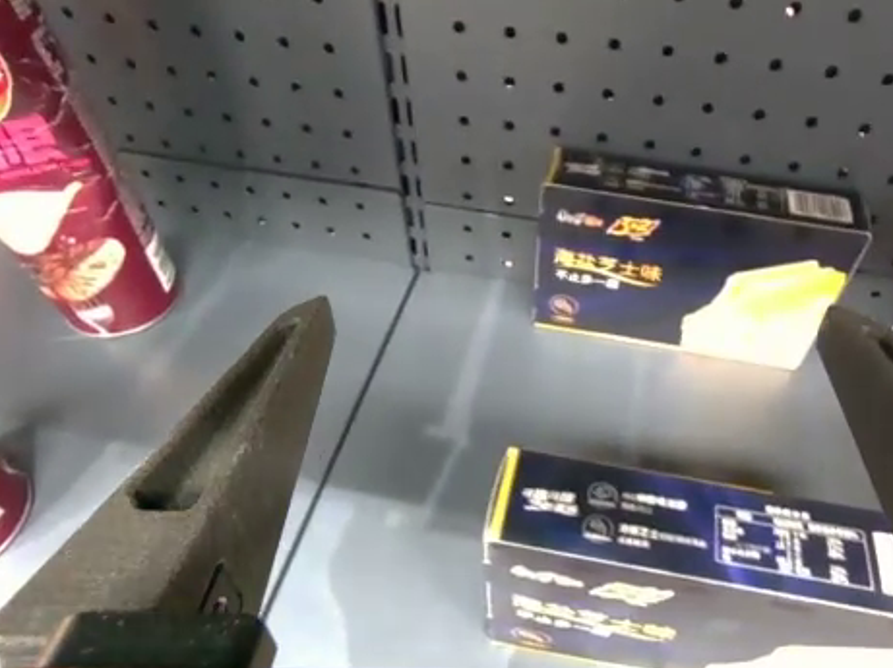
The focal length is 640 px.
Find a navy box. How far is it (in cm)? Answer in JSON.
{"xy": [700, 260], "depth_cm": 32.4}
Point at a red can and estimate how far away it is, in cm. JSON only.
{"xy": [10, 140], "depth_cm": 28.4}
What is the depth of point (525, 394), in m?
0.359
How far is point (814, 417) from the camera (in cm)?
35.3
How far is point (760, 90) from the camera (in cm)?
29.0
